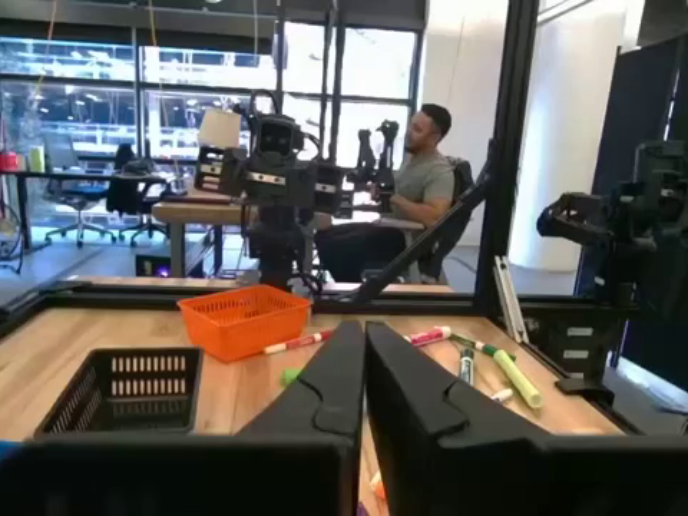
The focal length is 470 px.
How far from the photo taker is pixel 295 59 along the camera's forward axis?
420.3 centimetres

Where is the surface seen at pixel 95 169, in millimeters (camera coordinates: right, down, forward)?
(-2349, -831, 4268)

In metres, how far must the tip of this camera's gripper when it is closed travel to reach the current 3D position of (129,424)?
0.409

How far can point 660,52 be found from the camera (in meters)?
2.441

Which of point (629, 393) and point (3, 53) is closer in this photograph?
point (629, 393)

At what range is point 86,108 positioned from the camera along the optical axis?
164.39 inches

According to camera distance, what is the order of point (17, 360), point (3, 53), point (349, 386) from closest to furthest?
point (349, 386) < point (17, 360) < point (3, 53)

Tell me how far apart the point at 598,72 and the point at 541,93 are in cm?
39.5

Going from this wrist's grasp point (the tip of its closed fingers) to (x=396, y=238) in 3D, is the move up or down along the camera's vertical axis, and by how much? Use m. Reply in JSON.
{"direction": "up", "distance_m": 0.116}

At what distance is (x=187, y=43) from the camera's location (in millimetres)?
4179

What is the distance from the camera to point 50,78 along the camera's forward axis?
4.100 meters

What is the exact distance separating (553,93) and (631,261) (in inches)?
127.20

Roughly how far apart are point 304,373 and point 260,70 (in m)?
4.629

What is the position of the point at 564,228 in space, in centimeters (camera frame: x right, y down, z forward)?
(38.5, -5.1, 83.1)

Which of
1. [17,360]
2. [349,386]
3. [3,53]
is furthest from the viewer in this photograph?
[3,53]

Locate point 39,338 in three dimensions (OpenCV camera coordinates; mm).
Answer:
(-406, 108, 596)

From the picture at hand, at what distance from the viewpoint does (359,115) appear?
4.347 meters

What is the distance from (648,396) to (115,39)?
4.803 metres

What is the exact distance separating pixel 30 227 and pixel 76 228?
1.357 feet

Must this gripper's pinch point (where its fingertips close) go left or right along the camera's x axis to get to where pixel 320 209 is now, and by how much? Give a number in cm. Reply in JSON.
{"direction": "left", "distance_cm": 3.6}

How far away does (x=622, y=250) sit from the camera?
797mm

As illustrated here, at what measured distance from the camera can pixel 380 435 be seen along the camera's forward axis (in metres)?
0.089

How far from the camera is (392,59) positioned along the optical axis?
4253 mm

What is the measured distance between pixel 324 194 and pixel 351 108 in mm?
3956

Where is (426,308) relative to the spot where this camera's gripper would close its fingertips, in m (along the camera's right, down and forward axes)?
(0.133, 0.066, 0.680)

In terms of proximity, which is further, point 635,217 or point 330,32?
point 330,32

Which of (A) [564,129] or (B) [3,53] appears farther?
(B) [3,53]
